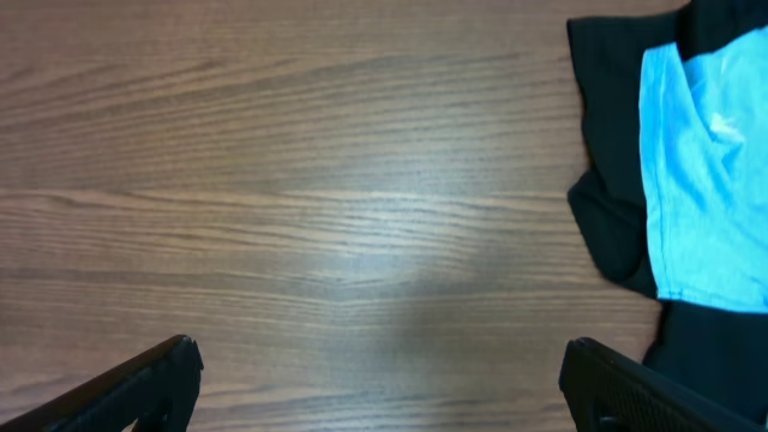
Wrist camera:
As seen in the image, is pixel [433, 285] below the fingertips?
No.
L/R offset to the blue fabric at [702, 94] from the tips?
Right 23.4 cm.
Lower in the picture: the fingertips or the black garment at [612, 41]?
The fingertips.
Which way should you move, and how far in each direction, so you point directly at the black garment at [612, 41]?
Right 18.5 cm, up 6.9 cm.
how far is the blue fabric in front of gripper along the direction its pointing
22.3 cm.
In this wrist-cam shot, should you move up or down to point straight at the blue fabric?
Up.
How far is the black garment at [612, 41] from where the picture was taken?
31.0 cm.
